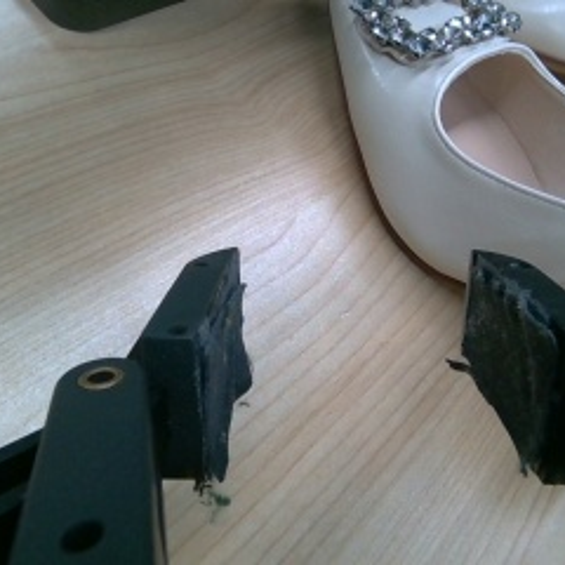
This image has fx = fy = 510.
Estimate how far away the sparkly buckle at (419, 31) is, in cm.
18.0
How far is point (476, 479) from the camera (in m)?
0.155
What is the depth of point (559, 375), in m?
0.072
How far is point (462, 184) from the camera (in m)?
0.152
